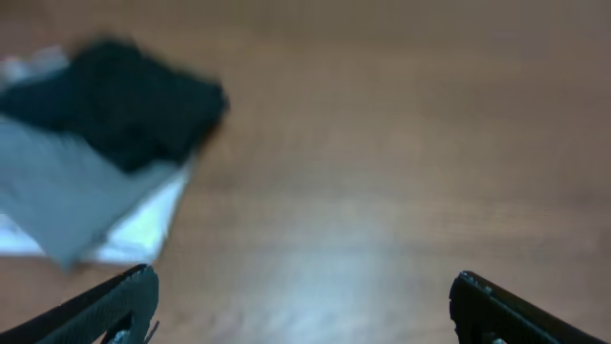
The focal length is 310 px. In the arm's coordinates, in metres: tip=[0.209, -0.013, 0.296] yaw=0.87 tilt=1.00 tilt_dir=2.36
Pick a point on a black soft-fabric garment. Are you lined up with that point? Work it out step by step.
Black soft-fabric garment: at (143, 111)
Going straight down, the gripper lands at: (270, 336)
Error right in the picture ~ -0.174 m
Error up in the picture ~ 0.237 m
Picture right, in the arm's axes = (cos(yaw), sin(yaw)) = (cos(0.87), sin(0.87)) = (0.645, 0.764)
Picture up, in the arm's axes = (-sin(yaw), cos(yaw)) = (-0.764, 0.645)
Move = error right * picture right + error up * picture up = -0.174 * (0.645, 0.764) + 0.237 * (-0.764, 0.645) = (-0.293, 0.020) m
Goal = tip + move = (0.209, -0.013) + (-0.293, 0.020) = (-0.084, 0.007) m
Length of the move = sqrt((-0.293)**2 + 0.020**2) = 0.294 m
Lined up (within 0.02 m)? 0.294 >= 0.02, so no
